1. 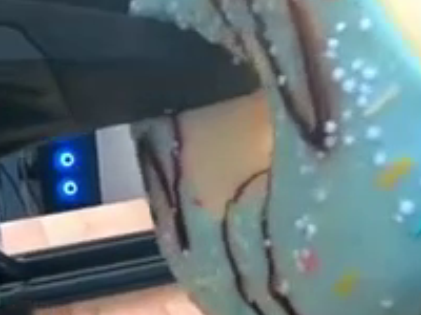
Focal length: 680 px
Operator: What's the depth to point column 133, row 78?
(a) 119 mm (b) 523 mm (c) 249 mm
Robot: (a)
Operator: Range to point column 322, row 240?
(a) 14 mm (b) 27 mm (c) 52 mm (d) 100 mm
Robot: (d)
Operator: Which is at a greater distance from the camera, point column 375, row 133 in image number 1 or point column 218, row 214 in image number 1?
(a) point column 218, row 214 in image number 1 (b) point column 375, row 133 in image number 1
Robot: (a)
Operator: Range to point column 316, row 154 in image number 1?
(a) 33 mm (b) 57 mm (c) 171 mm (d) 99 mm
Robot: (d)
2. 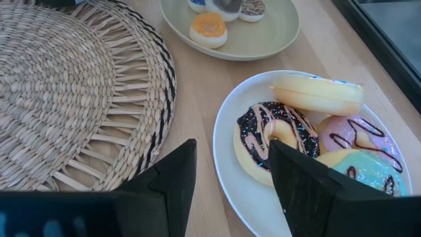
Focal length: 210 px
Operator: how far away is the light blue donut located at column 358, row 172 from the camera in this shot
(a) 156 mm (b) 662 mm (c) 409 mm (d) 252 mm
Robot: (a)
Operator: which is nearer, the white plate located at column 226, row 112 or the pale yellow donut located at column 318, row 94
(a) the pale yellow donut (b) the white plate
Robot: (a)
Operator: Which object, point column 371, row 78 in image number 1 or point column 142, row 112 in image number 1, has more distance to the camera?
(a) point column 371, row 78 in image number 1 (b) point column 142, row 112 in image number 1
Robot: (b)
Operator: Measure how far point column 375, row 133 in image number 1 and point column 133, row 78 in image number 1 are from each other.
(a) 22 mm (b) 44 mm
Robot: (b)
